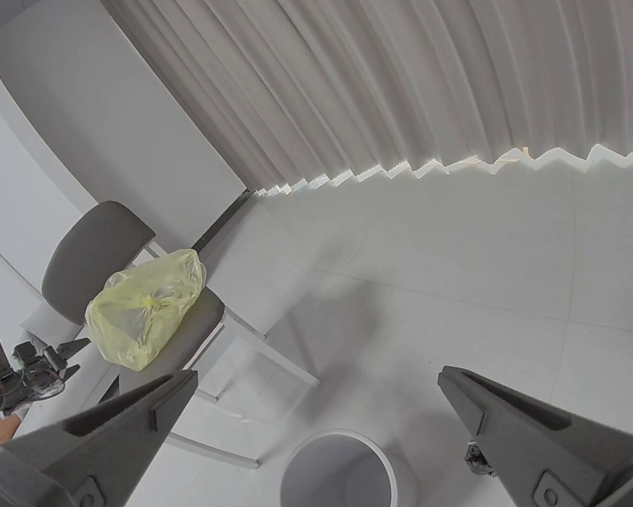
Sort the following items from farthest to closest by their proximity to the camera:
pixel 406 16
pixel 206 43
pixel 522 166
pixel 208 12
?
pixel 206 43 > pixel 208 12 > pixel 522 166 > pixel 406 16

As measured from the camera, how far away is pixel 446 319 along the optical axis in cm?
69.7

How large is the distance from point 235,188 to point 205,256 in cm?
75.4

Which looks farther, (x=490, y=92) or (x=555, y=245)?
(x=490, y=92)

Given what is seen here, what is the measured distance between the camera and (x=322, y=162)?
5.470ft

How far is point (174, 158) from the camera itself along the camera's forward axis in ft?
6.919

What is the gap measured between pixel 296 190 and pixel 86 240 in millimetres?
1615

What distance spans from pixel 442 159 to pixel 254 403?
1.292m

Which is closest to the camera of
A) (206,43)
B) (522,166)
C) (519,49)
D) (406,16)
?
(519,49)

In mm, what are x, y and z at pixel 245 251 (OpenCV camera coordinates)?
(-492, -11, 1787)

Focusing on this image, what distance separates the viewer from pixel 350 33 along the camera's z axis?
87.2cm

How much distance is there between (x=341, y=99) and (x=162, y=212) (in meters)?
1.801

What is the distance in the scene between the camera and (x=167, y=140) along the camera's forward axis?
205.0 cm

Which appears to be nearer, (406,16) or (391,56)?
(406,16)

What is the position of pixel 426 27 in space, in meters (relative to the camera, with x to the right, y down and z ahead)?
(0.407, -0.819, 0.723)

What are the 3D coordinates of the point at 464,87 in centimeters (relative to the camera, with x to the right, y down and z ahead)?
(56.4, -62.3, 80.7)

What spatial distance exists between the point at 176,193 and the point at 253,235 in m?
0.937

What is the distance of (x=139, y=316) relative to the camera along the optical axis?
0.508 m

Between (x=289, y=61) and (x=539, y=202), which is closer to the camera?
(x=539, y=202)

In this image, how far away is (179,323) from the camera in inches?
21.98

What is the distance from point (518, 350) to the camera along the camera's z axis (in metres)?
0.522

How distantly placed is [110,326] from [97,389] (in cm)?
141.9

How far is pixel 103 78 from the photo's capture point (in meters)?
1.587
